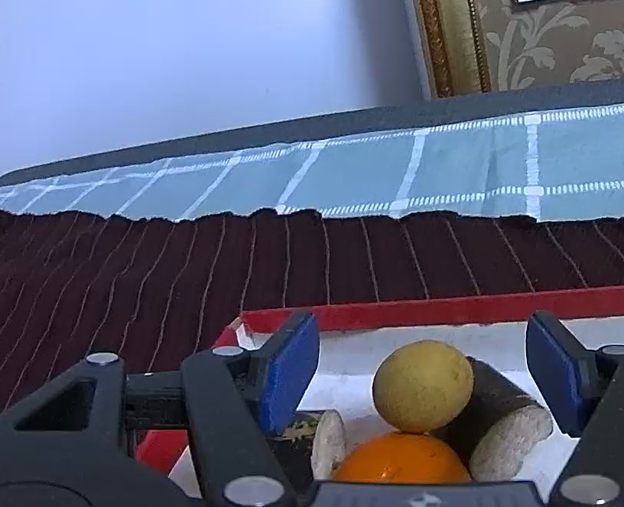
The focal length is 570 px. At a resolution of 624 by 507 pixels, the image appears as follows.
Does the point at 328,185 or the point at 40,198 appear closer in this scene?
the point at 328,185

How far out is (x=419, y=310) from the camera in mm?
223

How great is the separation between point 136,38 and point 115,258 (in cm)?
53.4

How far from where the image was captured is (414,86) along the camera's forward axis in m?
0.828

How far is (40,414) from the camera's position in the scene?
0.286ft

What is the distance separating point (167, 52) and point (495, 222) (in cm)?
67.5

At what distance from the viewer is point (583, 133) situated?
0.380 meters

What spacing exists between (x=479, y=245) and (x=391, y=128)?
229mm

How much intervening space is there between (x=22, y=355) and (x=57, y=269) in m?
0.106

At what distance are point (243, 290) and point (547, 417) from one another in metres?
0.198

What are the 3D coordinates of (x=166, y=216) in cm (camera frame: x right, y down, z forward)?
(-12.3, -2.9, 47.1)

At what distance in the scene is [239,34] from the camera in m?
0.808

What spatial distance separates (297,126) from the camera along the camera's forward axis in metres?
0.580

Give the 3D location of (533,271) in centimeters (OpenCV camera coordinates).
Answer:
(10.8, 1.0, 26.9)

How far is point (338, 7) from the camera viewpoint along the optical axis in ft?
2.557

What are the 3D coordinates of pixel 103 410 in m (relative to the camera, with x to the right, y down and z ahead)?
(-0.034, 0.025, 0.085)

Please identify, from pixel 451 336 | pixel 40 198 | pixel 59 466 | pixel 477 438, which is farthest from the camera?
pixel 40 198

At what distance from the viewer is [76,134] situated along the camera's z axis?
0.894 m

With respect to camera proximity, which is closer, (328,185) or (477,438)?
(477,438)

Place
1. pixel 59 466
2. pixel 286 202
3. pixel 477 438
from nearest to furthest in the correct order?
pixel 59 466 → pixel 477 438 → pixel 286 202

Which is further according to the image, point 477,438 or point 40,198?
point 40,198

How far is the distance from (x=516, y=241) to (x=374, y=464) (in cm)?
17.6

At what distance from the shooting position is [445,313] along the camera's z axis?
0.720 feet
